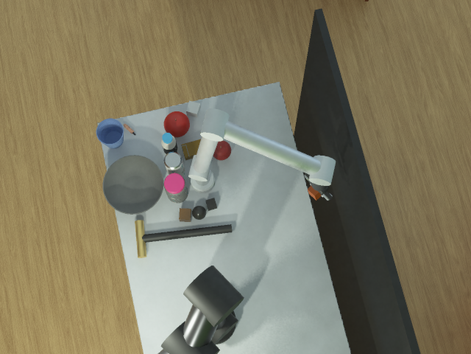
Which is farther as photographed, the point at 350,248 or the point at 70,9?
the point at 70,9

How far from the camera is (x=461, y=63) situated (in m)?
3.421

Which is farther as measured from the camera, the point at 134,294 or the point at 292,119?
the point at 292,119

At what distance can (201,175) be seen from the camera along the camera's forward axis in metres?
2.383

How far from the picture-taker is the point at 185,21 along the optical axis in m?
3.489

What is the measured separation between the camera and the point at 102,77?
3.431 meters

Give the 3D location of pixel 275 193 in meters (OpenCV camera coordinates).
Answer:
(0.122, 0.050, 2.553)

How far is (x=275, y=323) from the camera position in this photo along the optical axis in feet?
8.046

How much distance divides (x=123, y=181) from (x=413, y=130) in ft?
4.360

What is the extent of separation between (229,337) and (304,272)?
0.291 m

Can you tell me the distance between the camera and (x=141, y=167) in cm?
256.3

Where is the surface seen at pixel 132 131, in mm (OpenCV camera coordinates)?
(-318, -140, 2599)

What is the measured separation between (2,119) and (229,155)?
49.36 inches

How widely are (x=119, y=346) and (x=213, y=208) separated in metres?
0.904

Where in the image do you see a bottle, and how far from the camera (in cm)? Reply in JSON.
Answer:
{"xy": [168, 143], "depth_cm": 247.6}

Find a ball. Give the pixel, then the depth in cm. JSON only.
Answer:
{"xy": [199, 212], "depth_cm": 249.8}

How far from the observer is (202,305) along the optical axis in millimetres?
1952

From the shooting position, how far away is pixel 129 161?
2.554 meters

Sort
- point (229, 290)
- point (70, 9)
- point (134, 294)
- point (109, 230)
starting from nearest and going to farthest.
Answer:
point (229, 290) → point (134, 294) → point (109, 230) → point (70, 9)
